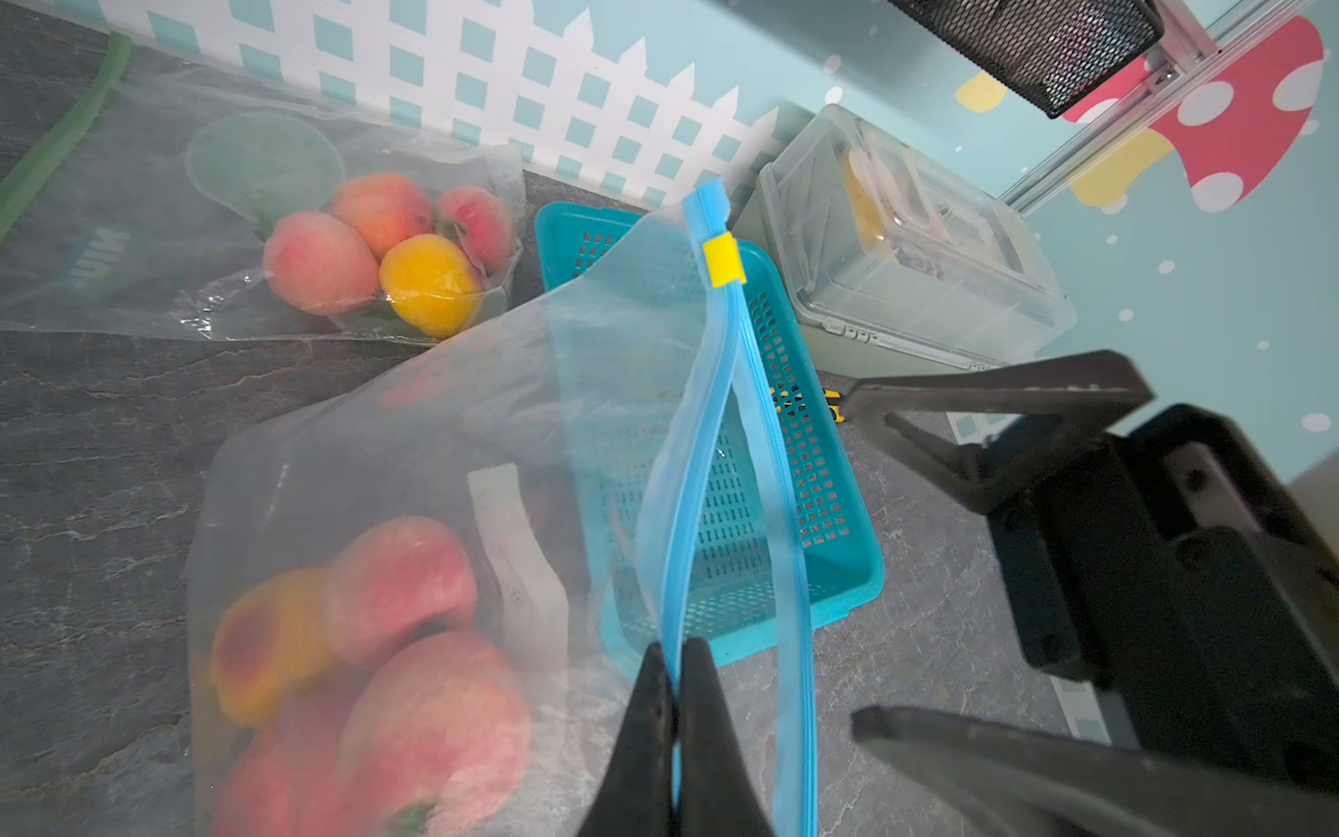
| straight-line distance the bag at pixel (230, 204) to the peach at pixel (379, 204) | 4.6 inches. |
